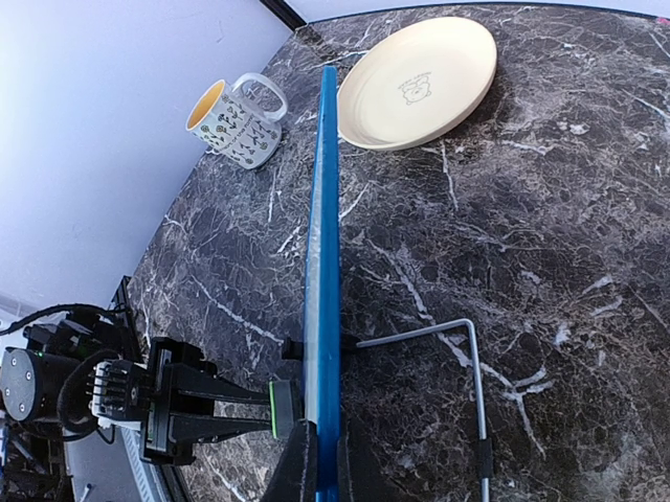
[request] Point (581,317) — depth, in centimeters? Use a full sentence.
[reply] In camera coordinates, point (581,317) has a depth of 18.6 centimeters.
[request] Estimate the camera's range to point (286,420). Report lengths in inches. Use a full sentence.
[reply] The camera is separated from point (286,420) by 8.7 inches.
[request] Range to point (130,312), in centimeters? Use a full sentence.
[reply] From the viewpoint of this photo, point (130,312) is 65.8 centimeters away.
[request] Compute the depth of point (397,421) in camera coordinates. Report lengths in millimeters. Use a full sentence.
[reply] Along the camera's viewing axis, point (397,421) is 240 millimeters out.
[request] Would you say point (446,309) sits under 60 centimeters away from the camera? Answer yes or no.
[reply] yes
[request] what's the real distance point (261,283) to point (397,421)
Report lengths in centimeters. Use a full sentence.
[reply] The vector from point (261,283) to point (397,421) has a length of 22.6 centimeters.
